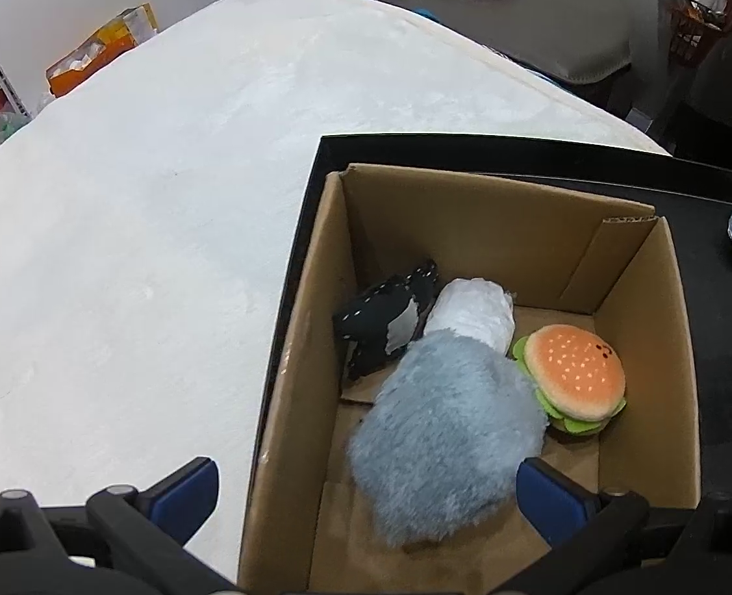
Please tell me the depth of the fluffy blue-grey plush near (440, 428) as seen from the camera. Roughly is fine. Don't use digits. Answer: One hundred fifty-three millimetres
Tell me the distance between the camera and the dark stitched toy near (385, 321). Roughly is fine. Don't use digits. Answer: Two hundred six millimetres
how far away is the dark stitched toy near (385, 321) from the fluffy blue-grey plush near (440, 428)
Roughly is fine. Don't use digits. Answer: Sixty-four millimetres
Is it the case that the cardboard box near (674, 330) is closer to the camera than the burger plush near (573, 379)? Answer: Yep
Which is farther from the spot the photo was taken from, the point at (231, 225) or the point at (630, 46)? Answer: The point at (630, 46)
